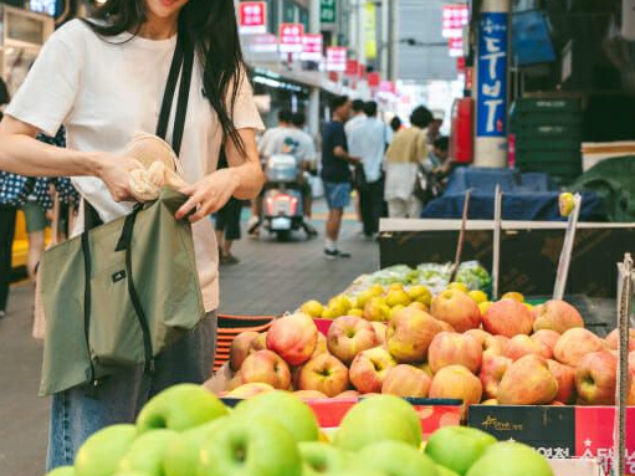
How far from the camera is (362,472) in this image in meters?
1.55

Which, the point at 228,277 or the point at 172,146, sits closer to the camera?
the point at 172,146

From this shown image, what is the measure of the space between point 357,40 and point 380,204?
38553 mm

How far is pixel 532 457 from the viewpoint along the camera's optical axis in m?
1.90

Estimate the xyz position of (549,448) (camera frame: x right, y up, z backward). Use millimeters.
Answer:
(605, -547, -2781)

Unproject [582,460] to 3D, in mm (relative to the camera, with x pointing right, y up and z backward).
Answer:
(598, -503, -2414)

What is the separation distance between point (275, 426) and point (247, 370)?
1655 millimetres

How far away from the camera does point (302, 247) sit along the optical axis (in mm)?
16943

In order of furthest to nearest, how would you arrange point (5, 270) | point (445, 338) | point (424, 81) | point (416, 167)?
point (424, 81), point (416, 167), point (5, 270), point (445, 338)

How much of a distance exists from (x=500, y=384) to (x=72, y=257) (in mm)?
1278

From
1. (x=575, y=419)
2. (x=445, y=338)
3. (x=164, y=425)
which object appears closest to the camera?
(x=164, y=425)

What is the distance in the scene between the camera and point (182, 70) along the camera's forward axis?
3041mm

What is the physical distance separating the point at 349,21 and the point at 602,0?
3980cm

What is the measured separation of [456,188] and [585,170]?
156cm

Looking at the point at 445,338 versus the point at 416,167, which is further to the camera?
the point at 416,167

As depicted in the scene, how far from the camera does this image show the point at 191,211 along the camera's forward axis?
2.77 meters

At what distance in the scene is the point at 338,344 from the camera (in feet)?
11.8

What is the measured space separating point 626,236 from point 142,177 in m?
4.94

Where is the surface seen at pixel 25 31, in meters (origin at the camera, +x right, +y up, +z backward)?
(-4.77, 3.37, -17.58)

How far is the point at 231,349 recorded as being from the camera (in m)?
3.64

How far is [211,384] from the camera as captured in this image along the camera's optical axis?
3.17 meters

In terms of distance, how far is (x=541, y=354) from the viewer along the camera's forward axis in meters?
3.47

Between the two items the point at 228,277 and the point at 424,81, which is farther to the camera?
the point at 424,81
